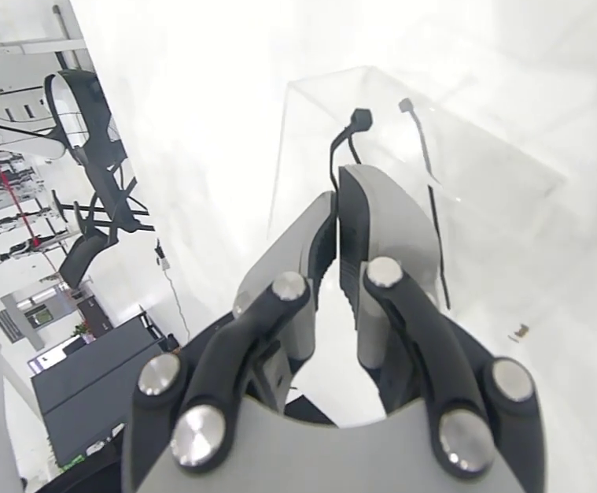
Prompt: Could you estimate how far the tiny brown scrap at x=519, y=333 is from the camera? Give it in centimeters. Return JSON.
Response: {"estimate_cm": 14.7}

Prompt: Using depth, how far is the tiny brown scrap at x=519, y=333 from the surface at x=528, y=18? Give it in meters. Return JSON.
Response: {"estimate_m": 0.122}

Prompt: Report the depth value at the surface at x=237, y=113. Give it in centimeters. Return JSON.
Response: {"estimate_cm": 23.1}

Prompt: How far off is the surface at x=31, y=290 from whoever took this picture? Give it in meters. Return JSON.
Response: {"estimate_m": 6.433}

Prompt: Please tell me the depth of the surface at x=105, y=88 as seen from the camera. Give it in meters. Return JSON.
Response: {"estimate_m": 0.407}

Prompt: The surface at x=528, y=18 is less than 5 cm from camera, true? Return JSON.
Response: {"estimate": false}

